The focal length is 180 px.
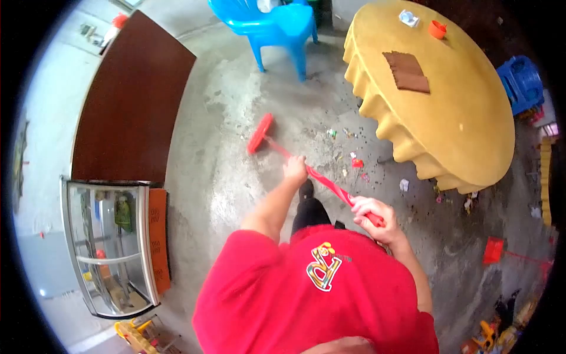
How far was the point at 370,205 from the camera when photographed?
1.128 ft

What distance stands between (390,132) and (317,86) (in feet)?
2.878

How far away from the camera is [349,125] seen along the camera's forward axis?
1.226 metres

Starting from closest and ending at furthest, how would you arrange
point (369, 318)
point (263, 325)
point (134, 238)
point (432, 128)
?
1. point (263, 325)
2. point (369, 318)
3. point (432, 128)
4. point (134, 238)

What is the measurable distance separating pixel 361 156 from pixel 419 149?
696mm

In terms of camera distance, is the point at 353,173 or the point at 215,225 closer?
the point at 353,173

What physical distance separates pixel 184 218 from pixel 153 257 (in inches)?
20.34

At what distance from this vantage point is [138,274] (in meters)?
1.042

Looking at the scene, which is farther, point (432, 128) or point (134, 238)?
point (134, 238)

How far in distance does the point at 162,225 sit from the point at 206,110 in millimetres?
1127

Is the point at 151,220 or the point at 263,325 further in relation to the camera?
the point at 151,220

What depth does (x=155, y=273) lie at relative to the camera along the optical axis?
1.207m

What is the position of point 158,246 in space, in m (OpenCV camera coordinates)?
(-1.197, 0.566, 1.295)

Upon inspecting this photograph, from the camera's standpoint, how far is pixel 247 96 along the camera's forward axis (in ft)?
4.458

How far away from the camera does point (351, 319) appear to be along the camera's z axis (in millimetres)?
167

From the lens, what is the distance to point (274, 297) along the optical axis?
0.588 feet

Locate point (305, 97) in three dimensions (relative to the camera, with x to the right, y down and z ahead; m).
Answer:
(0.135, -0.678, 1.271)

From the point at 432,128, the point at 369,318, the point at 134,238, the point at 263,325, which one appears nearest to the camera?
the point at 263,325

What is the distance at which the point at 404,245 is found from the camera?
12.12 inches

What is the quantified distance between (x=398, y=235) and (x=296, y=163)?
401mm

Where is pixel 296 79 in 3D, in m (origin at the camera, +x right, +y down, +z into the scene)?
(0.074, -0.837, 1.260)

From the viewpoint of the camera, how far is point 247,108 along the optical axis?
1.372 m

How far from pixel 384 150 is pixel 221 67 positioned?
1587 mm
